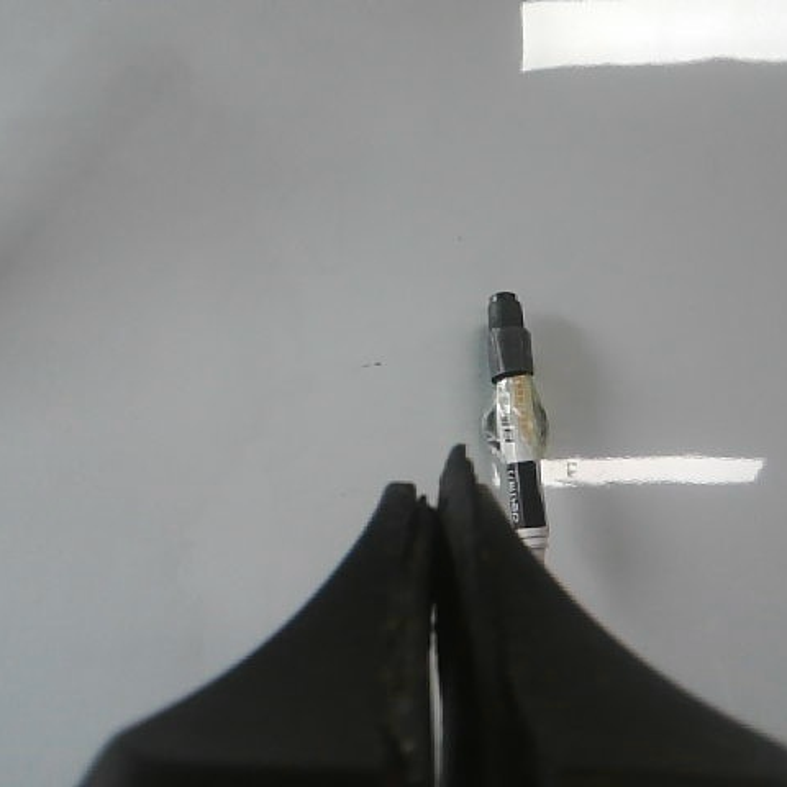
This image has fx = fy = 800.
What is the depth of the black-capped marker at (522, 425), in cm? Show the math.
True span ≈ 2.9 cm
Edge pixels: (484, 425), (548, 425)
Apparent span = 548 - 484 = 64 px
Depth = focal length * true span / apparent span = 800 * 2.9 / 64 = 36.2 cm
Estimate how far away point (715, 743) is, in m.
0.061
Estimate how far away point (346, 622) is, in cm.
8.0
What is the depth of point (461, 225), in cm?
39.7
